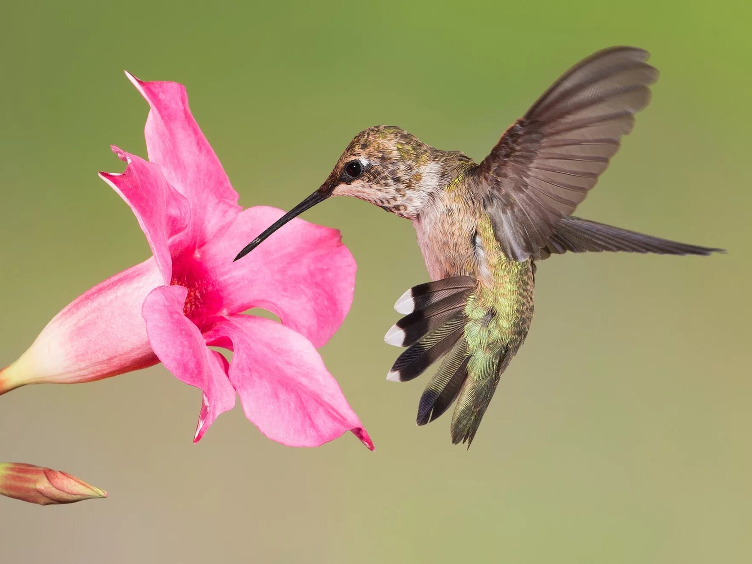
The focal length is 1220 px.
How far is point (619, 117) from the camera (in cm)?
19.8
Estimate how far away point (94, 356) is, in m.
0.186
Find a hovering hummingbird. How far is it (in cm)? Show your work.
Pixel: (494, 225)
Edges: (389, 376), (628, 46)
Size in the image = √((628 − 389)² + (376 − 46)²) = 407 px
Real size ≈ 7.2 cm
Depth = focal length × real size ÷ size in the image = 1220 × 7.2 ÷ 407 = 21.6 cm
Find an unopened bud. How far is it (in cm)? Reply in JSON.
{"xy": [4, 479], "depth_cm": 18.2}
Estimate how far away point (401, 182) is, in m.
0.208
